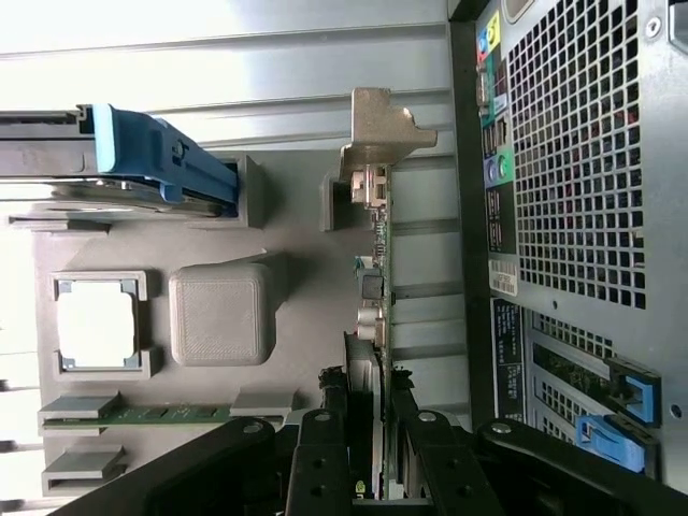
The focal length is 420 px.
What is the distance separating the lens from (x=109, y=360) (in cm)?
24.6

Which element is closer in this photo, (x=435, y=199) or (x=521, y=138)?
(x=521, y=138)

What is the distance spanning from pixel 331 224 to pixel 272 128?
0.08 meters

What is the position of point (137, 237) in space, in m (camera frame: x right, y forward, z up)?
(-0.125, 0.256, 0.016)

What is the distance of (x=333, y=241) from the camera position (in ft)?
0.85

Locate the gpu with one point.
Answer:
[371, 281]

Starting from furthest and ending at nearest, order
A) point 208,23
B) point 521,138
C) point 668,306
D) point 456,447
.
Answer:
point 208,23 > point 521,138 > point 668,306 > point 456,447

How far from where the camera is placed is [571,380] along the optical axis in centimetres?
20.6

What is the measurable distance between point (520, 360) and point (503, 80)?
159 millimetres

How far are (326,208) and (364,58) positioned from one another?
4.16 inches

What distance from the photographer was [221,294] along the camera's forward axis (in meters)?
0.12

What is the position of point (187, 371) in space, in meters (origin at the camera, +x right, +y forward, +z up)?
(-0.096, 0.262, -0.067)

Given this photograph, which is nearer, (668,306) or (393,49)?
(668,306)

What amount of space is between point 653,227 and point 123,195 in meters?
0.15

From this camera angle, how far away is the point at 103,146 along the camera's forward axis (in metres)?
0.10

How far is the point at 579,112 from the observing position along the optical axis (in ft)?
0.49

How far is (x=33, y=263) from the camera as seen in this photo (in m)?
0.26

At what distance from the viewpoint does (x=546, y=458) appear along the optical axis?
0.292 ft
